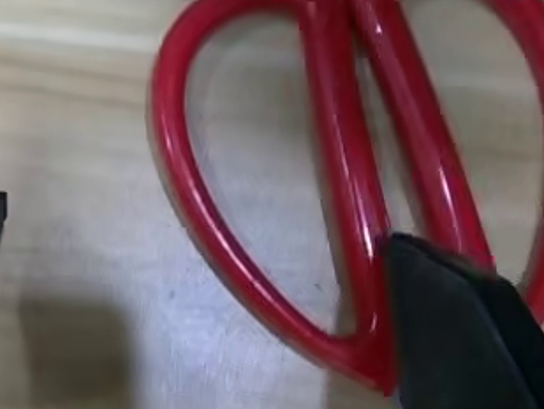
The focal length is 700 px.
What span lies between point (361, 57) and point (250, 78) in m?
0.023

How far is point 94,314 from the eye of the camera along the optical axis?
0.421 feet

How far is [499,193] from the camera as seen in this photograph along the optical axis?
146 mm

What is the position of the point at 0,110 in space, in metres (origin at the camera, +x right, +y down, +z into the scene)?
(-0.055, -0.019, 0.135)

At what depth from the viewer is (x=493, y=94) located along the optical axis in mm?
150

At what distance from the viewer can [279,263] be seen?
13.6 centimetres

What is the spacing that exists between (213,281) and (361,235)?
0.094 ft

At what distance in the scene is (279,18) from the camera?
0.148 m

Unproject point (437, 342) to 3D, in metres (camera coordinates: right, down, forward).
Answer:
(0.023, 0.020, 0.104)

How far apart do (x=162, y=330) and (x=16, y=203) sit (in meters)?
0.038

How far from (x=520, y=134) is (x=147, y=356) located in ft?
0.284

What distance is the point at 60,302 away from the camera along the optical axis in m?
0.128

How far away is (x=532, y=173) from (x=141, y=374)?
8.6 centimetres

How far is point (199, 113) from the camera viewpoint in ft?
0.461

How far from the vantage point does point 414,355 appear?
111 millimetres

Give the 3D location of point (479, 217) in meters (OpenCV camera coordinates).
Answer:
(0.040, 0.003, 0.144)

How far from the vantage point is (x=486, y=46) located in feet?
0.500

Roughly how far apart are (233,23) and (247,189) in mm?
36
